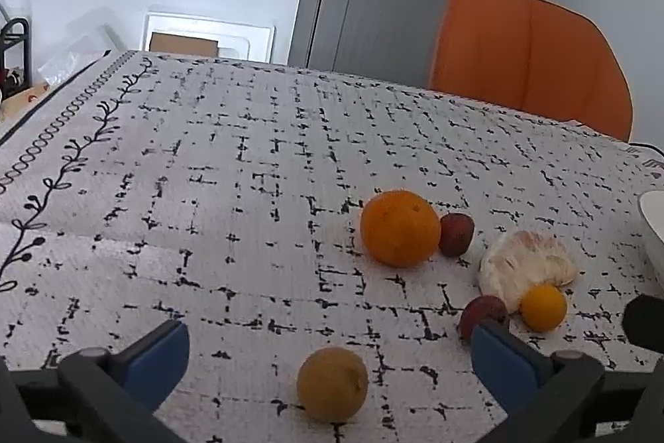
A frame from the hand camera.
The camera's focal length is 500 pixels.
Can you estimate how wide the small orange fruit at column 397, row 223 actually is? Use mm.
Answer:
41 mm
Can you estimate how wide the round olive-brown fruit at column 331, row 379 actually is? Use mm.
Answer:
25 mm
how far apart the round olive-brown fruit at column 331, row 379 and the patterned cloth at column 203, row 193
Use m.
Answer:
0.15 m
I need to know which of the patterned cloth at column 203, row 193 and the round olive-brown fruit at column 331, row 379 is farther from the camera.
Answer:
the patterned cloth
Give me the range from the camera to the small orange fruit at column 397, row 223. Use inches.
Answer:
10 in
